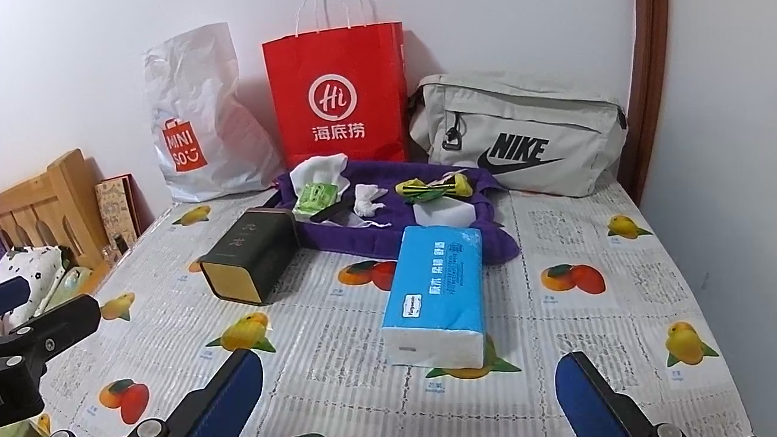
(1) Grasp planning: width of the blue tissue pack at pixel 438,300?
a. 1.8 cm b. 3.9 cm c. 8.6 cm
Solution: c
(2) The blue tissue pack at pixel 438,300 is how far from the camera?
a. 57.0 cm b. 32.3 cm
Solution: b
